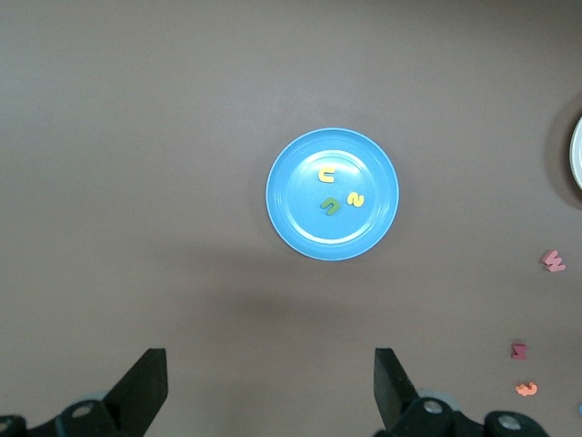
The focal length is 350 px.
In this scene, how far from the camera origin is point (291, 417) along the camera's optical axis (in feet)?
1.95

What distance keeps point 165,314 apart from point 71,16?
1.555 ft

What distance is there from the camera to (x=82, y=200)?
1.811ft

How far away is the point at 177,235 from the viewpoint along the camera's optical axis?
558 millimetres

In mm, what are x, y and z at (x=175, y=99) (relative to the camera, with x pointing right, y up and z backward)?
(-180, 186, -533)

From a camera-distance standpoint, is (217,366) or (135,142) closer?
(135,142)

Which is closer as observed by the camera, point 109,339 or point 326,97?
point 326,97

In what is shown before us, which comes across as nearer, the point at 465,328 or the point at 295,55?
the point at 295,55

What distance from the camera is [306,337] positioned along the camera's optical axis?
578mm

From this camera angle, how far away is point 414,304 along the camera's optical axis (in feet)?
1.87

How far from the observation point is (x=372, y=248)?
0.56 m

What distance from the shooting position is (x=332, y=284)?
56.7 cm

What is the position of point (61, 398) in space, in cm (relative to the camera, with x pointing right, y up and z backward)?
(-39.4, -29.8, -59.2)

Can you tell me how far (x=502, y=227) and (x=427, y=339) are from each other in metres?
0.22

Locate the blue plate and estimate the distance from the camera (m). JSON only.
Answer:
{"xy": [296, 223], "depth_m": 0.546}

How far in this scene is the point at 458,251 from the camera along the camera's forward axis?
561 mm

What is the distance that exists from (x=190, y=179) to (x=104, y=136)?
14.8 cm

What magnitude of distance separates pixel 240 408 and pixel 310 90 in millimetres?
530
